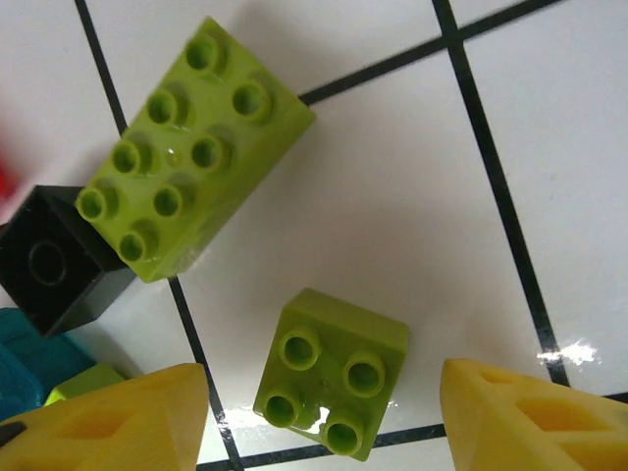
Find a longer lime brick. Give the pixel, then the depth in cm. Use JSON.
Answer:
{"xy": [186, 147], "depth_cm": 9.7}

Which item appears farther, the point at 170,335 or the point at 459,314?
the point at 170,335

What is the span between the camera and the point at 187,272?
0.402 feet

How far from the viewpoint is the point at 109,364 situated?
0.438 ft

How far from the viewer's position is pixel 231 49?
0.301ft

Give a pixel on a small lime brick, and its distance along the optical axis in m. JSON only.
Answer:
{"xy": [332, 373], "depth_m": 0.093}

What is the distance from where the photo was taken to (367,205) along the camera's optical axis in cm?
10.6

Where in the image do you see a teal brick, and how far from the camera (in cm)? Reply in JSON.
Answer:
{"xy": [29, 358], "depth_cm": 11.8}

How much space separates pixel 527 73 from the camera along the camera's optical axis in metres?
0.093

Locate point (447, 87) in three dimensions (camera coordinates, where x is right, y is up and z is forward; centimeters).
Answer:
(3.4, 3.9, 9.8)

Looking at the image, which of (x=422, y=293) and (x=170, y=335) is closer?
(x=422, y=293)

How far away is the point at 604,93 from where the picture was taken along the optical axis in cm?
9.0

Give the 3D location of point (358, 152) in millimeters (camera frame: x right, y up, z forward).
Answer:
(12, 24, 105)

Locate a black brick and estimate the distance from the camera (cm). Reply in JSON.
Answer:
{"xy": [54, 270], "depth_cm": 10.9}

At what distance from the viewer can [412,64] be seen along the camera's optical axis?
0.100 metres

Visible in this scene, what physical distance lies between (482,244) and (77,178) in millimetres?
128

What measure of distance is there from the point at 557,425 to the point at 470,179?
5.8 cm

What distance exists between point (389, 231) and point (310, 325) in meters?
0.033

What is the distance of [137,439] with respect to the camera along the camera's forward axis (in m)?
0.061

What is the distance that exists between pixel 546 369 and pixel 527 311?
16 millimetres

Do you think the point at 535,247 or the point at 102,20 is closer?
the point at 535,247
